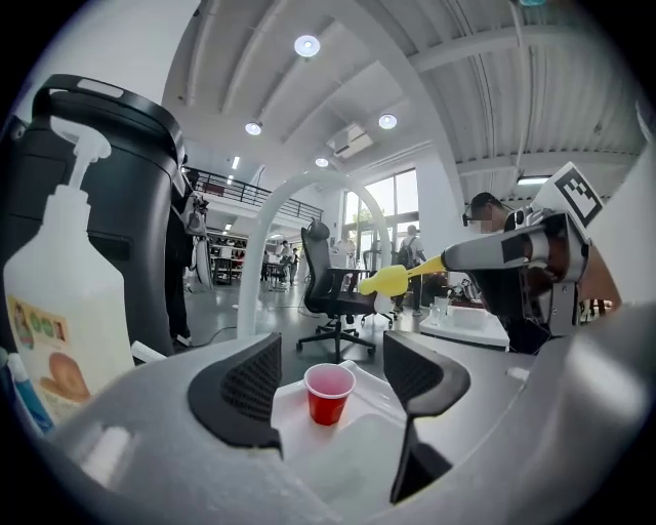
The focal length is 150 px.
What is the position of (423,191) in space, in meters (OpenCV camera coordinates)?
(2.669, -1.908, 3.878)

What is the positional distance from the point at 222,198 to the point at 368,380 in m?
5.748

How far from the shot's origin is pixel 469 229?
3.026 m

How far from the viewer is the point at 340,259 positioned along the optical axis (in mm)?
2791

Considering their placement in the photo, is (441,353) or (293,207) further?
(293,207)

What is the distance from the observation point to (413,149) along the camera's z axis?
12.284 feet

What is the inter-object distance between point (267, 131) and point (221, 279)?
5186 mm

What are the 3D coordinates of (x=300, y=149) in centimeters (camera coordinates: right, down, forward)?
(-119.2, -428.1, 534.0)

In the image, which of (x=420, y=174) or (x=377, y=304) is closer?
(x=377, y=304)

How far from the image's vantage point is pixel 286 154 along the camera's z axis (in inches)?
206.40

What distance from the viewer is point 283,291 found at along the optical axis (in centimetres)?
373.2

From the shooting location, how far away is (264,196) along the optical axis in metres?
5.273

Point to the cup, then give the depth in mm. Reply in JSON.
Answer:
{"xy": [329, 392], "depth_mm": 185}

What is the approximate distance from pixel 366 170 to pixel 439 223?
121.70 inches

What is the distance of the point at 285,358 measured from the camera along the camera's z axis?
1016mm

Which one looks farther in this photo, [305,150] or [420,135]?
[305,150]

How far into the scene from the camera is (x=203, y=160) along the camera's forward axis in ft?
12.498

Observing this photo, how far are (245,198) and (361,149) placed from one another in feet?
14.327
